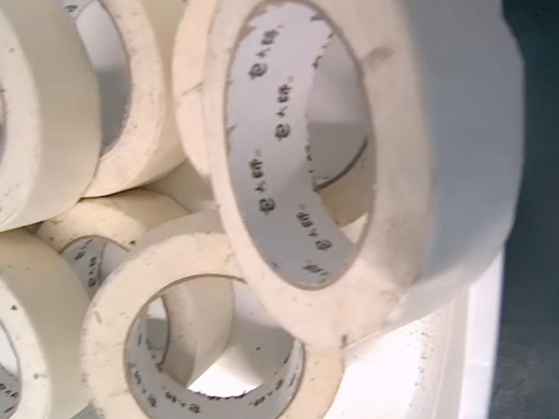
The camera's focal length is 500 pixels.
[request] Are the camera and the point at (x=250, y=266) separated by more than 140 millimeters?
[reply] Yep
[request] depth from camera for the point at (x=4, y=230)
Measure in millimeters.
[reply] ~252 millimeters
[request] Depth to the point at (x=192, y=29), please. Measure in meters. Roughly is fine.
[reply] ~0.23 meters
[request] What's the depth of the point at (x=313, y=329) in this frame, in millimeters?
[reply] ~152 millimeters
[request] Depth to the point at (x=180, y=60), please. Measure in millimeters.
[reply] ~237 millimeters
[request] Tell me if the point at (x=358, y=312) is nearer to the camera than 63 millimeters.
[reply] Nope
